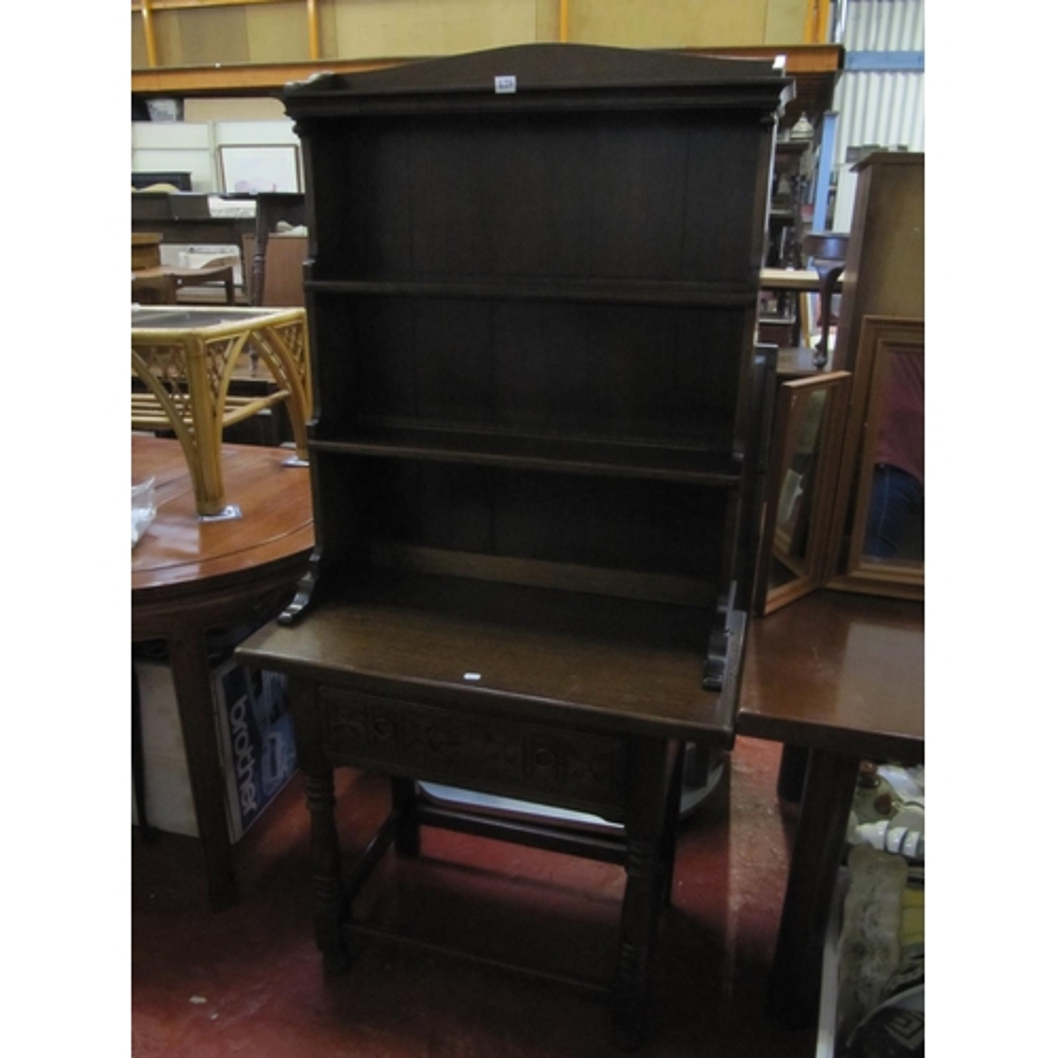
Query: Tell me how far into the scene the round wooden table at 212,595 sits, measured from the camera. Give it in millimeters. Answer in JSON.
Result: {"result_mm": 2221}
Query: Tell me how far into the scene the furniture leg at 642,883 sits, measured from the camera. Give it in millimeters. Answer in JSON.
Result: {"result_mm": 1962}
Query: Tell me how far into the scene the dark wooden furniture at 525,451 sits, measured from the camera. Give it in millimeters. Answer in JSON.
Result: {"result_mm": 2047}
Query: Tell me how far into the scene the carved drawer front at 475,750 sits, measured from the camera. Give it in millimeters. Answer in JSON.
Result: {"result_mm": 1982}
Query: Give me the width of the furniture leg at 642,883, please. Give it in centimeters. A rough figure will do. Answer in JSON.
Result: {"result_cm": 7}
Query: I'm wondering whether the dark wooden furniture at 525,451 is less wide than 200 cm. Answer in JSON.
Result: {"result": true}
